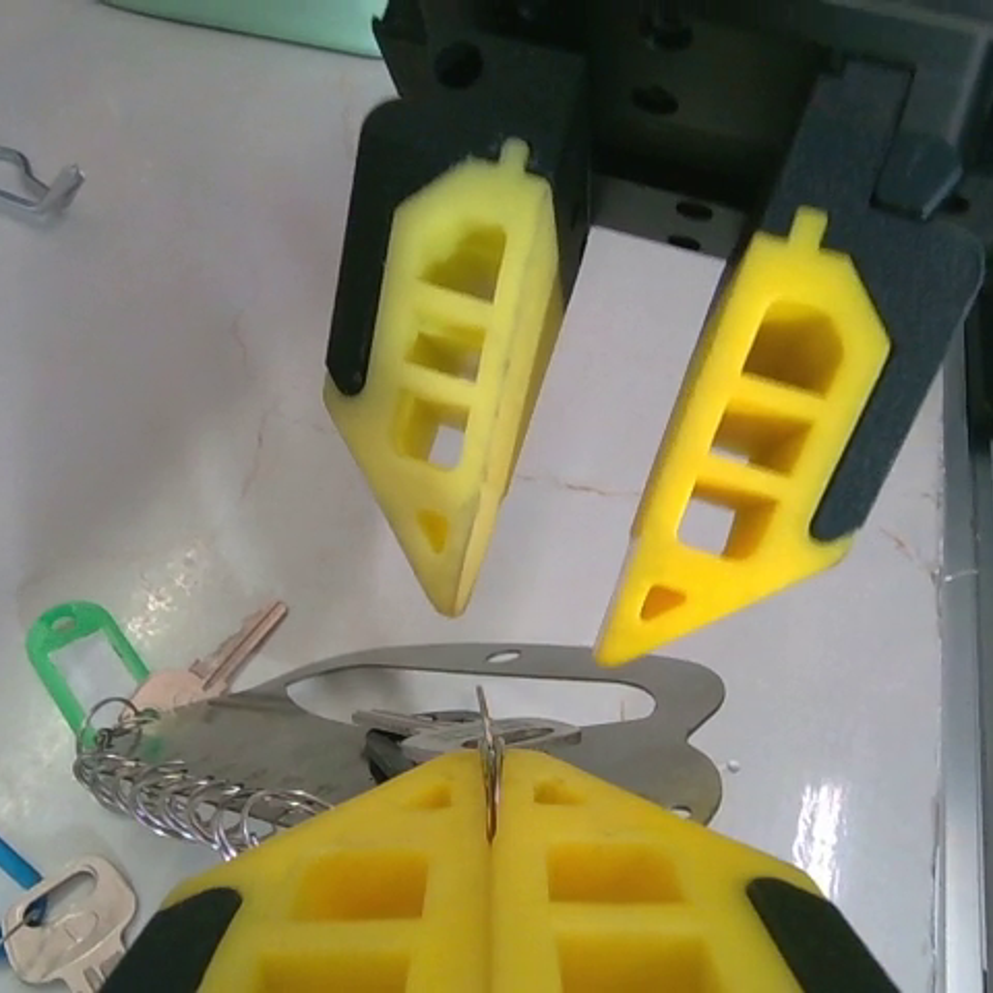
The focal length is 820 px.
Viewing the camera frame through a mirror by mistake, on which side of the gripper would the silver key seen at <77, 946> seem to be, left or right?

right

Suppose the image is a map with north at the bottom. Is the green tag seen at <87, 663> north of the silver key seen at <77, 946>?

no

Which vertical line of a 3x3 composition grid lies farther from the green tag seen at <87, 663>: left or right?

right

